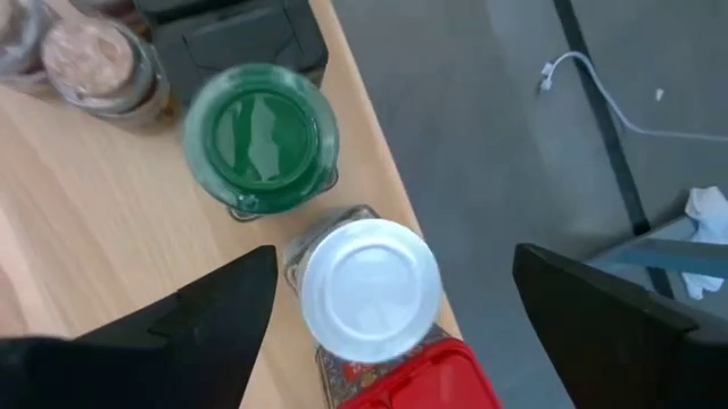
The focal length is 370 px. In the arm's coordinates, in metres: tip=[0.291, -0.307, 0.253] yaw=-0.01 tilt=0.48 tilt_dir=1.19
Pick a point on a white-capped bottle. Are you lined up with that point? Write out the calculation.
White-capped bottle: pixel (370, 283)
Going straight down, the gripper lands at: (394, 262)
Gap right in the picture ≈ -0.007 m
Gap up in the picture ≈ -0.006 m
Picture right, in the arm's axes = (cos(yaw), sin(yaw)) = (cos(-0.01), sin(-0.01)) = (1.000, -0.010)
Picture up, in the arm's axes = (-sin(yaw), cos(yaw)) = (0.010, 1.000)
Move = gap right · picture right + gap up · picture up = -0.007 · (1.000, -0.010) + (-0.006) · (0.010, 1.000) = (-0.007, -0.006) m
Target = tip + move = (0.291, -0.307) + (-0.007, -0.006) = (0.284, -0.313) m
Distance to move = √((-0.007)² + (-0.006)²) = 0.009 m
Lined up (within 0.02 m)? 0.009 < 0.02, so yes
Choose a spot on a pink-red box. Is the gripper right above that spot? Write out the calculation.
Pink-red box: pixel (427, 381)
Going straight down, the gripper lands at: (394, 262)
Gap right in the picture ≈ 0.022 m
Gap up in the picture ≈ -0.049 m
Picture right, in the arm's axes = (cos(yaw), sin(yaw)) = (cos(-0.01), sin(-0.01)) = (1.000, -0.010)
Picture up, in the arm's axes = (-sin(yaw), cos(yaw)) = (0.010, 1.000)
Move = gap right · picture right + gap up · picture up = 0.022 · (1.000, -0.010) + (-0.049) · (0.010, 1.000) = (0.022, -0.049) m
Target = tip + move = (0.291, -0.307) + (0.022, -0.049) = (0.313, -0.356) m
Distance to move = √(0.022² + (-0.049)²) = 0.054 m
Lined up (within 0.02 m)? 0.054 ≥ 0.02, so no
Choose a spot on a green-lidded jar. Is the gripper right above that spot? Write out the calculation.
Green-lidded jar: pixel (261, 139)
Going straight down, the gripper lands at: (394, 262)
Gap right in the picture ≈ -0.040 m
Gap up in the picture ≈ 0.036 m
Picture right, in the arm's axes = (cos(yaw), sin(yaw)) = (cos(-0.01), sin(-0.01)) = (1.000, -0.010)
Picture up, in the arm's axes = (-sin(yaw), cos(yaw)) = (0.010, 1.000)
Move = gap right · picture right + gap up · picture up = -0.040 · (1.000, -0.010) + 0.036 · (0.010, 1.000) = (-0.040, 0.036) m
Target = tip + move = (0.291, -0.307) + (-0.040, 0.036) = (0.251, -0.271) m
Distance to move = √((-0.040)² + 0.036²) = 0.054 m
Lined up (within 0.02 m)? 0.054 ≥ 0.02, so no
